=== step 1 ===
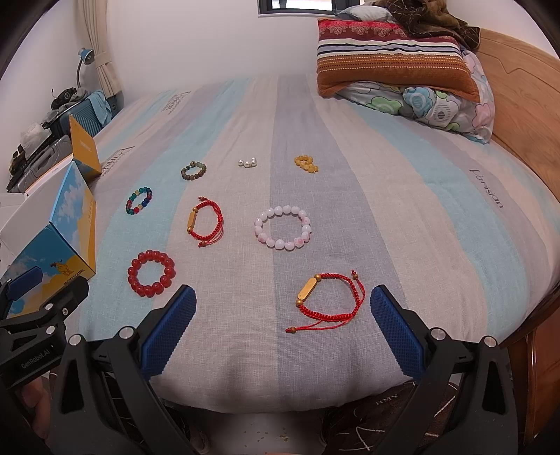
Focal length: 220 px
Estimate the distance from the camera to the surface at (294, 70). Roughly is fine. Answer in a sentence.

That's 994 millimetres.

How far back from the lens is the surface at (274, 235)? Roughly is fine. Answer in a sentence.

The surface at (274, 235) sits about 280 millimetres away.

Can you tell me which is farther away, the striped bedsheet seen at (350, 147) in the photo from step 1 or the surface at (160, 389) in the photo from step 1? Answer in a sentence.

The striped bedsheet seen at (350, 147) in the photo from step 1 is further.

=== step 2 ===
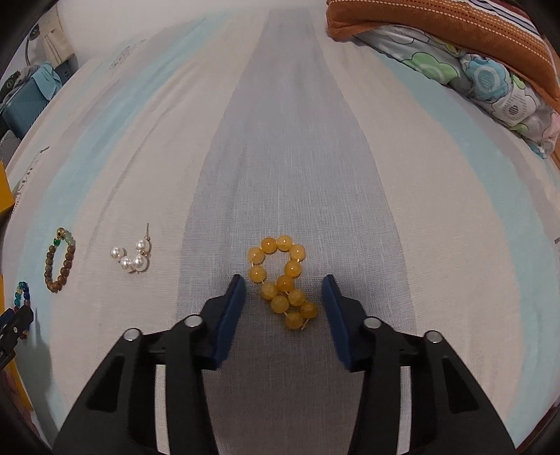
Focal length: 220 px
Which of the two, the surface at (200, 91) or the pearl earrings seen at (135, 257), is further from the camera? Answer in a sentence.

That would be the surface at (200, 91).

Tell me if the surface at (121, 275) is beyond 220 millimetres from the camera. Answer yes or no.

No

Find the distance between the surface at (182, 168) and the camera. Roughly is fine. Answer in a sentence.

The surface at (182, 168) sits about 167 millimetres away.

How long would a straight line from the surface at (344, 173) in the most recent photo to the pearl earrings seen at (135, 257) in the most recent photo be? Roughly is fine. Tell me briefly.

Around 171 millimetres.

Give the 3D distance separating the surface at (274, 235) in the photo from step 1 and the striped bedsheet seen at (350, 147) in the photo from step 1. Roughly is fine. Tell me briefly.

Around 301 millimetres, point to point.

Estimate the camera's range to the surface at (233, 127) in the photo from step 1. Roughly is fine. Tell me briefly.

Approximately 565 millimetres.

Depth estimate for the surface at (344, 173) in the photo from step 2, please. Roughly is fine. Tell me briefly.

166 millimetres.

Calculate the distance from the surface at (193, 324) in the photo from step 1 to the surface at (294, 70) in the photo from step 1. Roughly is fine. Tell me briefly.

Just about 1290 millimetres.

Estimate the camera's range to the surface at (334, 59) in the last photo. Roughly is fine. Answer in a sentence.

The depth is 315 millimetres.

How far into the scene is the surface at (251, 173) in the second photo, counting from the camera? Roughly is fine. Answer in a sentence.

I'd say 163 millimetres.

